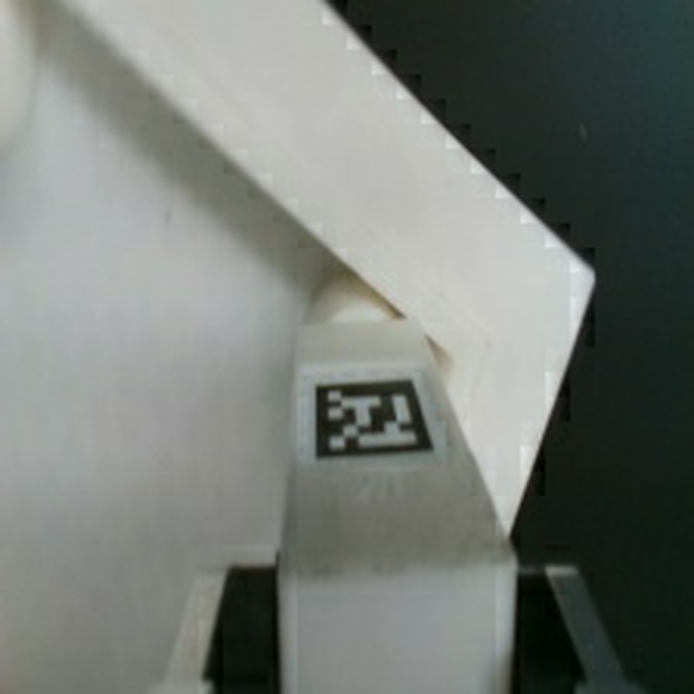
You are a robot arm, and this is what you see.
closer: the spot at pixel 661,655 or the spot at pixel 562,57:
the spot at pixel 562,57
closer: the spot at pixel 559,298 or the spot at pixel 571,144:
the spot at pixel 559,298
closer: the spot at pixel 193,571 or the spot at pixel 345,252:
the spot at pixel 345,252
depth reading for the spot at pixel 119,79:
0.133 m
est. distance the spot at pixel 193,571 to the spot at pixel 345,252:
0.081 m
